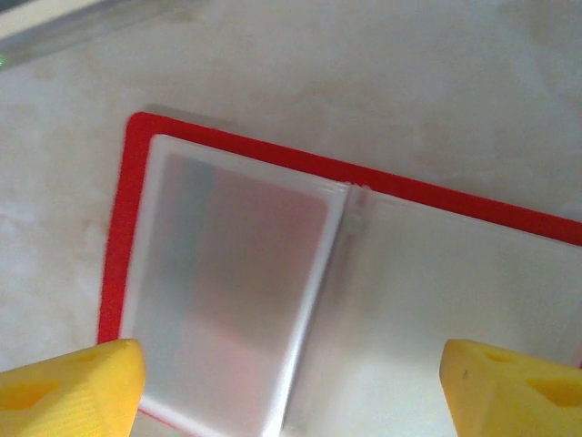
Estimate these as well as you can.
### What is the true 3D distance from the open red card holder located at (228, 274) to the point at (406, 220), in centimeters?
Around 5.6 cm, point to point.

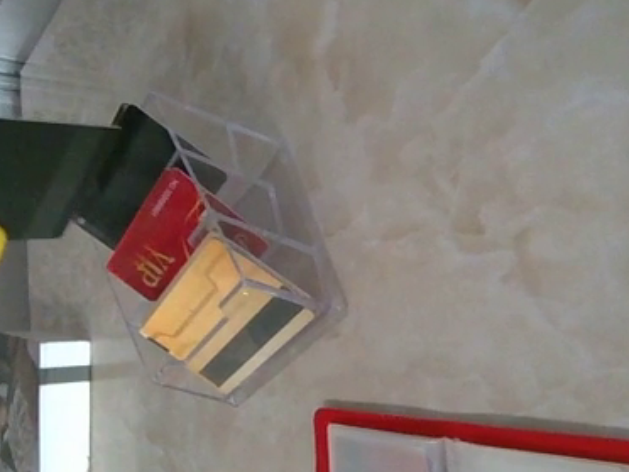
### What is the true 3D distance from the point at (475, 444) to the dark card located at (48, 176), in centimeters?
Around 20.7 cm, point to point.

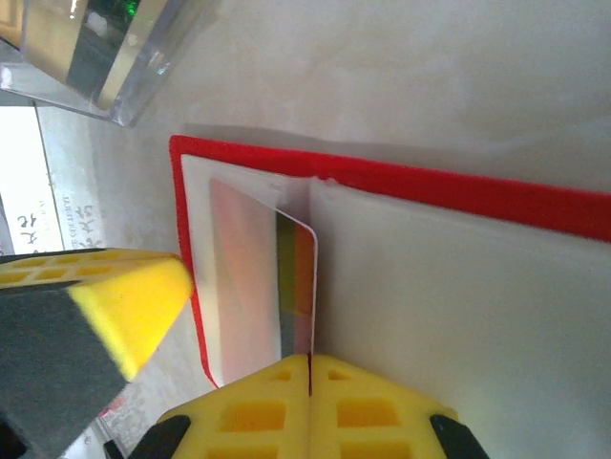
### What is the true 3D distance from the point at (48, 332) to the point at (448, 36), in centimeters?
Around 12.1 cm, point to point.

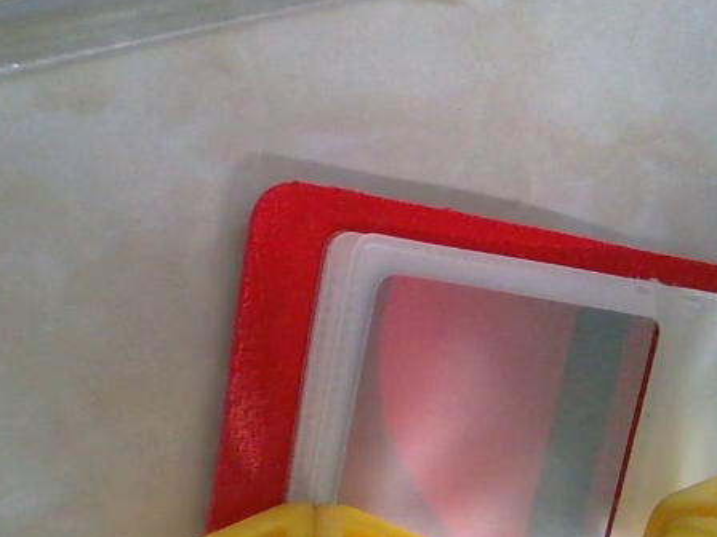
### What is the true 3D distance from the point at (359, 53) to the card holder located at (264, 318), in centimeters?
Around 4.2 cm, point to point.

